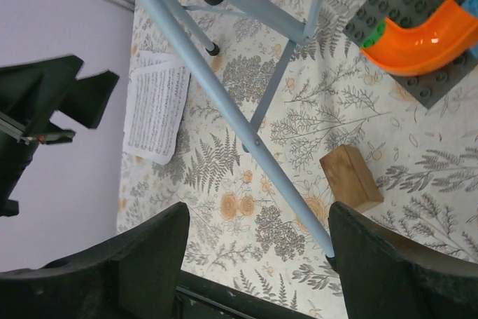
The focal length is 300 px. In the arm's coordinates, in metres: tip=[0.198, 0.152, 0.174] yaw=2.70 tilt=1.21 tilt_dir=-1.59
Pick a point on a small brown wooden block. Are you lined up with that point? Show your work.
Small brown wooden block: pixel (347, 172)
Going straight down, the gripper lands at: (403, 211)
Gap right in the image ≈ -0.035 m
Gap up in the image ≈ 0.036 m
Image right, in the arm's axes = (cos(yaw), sin(yaw)) = (cos(2.70), sin(2.70)) = (-0.904, 0.427)
Image up, in the arm's axes = (-sin(yaw), cos(yaw)) = (-0.427, -0.904)
Move = gap right × image right + gap up × image up = -0.035 × (-0.904, 0.427) + 0.036 × (-0.427, -0.904) = (0.016, -0.047) m
New position = tip + move = (0.198, 0.152) + (0.016, -0.047) = (0.214, 0.105) m
Distance to move = √(0.016² + (-0.047)²) = 0.050 m
Lined up (within 0.02 m)? 0.050 ≥ 0.02, so no
